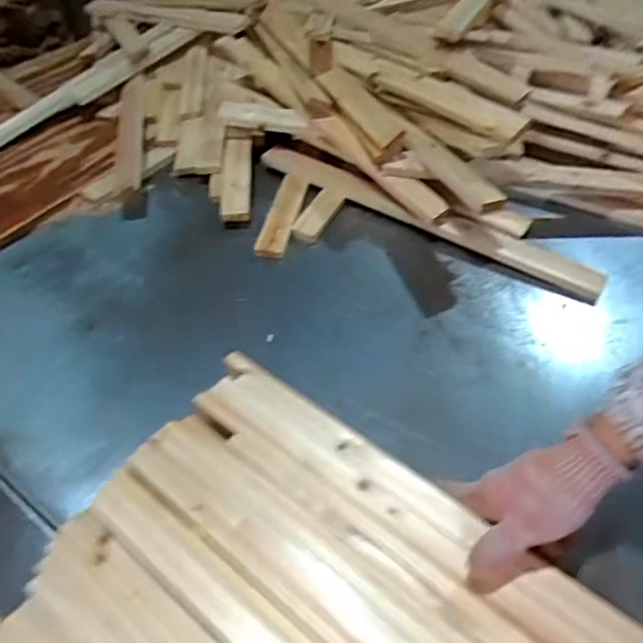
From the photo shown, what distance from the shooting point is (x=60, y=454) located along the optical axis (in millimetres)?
571

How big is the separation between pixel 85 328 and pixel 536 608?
22.71 inches

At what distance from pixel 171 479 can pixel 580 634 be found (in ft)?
1.180

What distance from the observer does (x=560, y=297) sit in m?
0.694

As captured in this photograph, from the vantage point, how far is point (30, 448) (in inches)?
22.43

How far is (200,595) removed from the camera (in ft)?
1.414

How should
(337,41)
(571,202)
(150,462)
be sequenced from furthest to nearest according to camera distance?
(337,41), (571,202), (150,462)

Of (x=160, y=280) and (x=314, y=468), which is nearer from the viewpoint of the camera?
(x=314, y=468)

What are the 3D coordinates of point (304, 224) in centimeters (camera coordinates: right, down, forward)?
(-2.6, -14.3, 79.7)

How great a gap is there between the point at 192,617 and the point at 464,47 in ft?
2.856

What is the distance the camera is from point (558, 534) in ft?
1.362

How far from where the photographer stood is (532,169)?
78.0 centimetres

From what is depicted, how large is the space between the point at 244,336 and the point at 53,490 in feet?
0.849

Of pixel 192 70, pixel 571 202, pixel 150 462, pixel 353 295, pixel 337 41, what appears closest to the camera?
pixel 150 462

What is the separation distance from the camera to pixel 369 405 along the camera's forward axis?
1.948ft

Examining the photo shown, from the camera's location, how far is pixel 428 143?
2.545 ft

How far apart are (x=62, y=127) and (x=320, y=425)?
2.602ft

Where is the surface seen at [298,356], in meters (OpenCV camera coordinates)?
(-0.027, 0.041, 0.637)

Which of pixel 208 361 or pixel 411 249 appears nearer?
pixel 208 361

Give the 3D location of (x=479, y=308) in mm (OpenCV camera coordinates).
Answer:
(204, -17, 693)

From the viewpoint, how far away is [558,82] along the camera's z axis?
88.8cm

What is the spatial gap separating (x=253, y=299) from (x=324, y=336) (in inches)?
4.36

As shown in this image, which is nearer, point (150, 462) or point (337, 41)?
point (150, 462)
